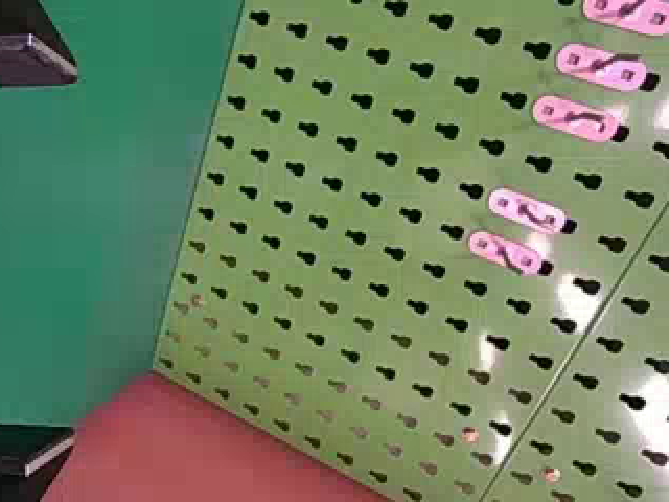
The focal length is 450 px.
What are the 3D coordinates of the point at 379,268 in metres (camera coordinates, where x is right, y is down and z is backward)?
(0.057, 0.023, -0.593)

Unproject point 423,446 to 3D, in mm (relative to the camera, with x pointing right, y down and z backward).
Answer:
(123, 273, -638)

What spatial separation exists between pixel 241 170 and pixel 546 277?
0.404 metres

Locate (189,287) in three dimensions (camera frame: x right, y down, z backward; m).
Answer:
(-0.224, 0.056, -0.679)

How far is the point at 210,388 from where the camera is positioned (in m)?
0.711

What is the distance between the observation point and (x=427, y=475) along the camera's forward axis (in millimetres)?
647

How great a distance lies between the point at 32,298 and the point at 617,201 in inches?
24.15

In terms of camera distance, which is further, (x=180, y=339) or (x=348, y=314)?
(x=180, y=339)

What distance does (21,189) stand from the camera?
35.9 centimetres

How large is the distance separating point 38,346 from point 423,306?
458 millimetres

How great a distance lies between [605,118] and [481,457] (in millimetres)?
451

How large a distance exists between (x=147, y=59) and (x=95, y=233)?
0.623 feet

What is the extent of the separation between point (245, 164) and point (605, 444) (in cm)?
57.2

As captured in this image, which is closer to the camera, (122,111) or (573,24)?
(122,111)

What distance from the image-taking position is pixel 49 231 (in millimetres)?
405

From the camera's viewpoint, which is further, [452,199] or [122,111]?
[452,199]

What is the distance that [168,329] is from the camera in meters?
0.708

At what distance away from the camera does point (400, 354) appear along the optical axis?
0.614 metres

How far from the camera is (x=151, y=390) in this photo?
702 mm

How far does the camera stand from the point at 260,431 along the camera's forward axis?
2.313 ft

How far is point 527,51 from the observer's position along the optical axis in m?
0.518

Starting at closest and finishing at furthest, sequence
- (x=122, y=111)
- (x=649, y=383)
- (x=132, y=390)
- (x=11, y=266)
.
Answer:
(x=11, y=266) → (x=122, y=111) → (x=649, y=383) → (x=132, y=390)

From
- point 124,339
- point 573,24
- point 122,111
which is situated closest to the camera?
point 122,111
